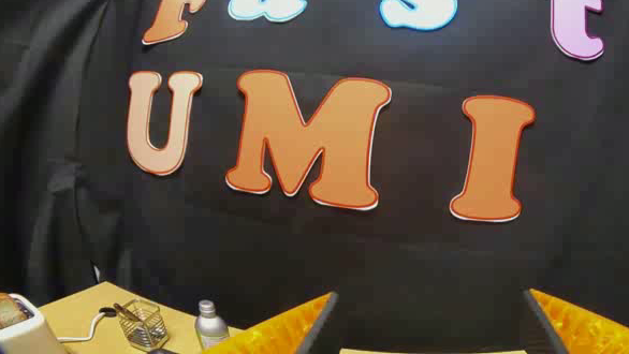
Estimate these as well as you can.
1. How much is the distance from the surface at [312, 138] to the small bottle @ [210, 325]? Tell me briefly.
Around 47.5 cm.
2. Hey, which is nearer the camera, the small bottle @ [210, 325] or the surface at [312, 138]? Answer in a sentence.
The small bottle @ [210, 325] is nearer the lens.
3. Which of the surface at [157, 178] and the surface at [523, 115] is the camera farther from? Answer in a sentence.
The more distant is the surface at [157, 178].
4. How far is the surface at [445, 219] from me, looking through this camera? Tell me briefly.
Roughly 68.0 cm.
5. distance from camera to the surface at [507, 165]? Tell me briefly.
Around 63.9 cm.
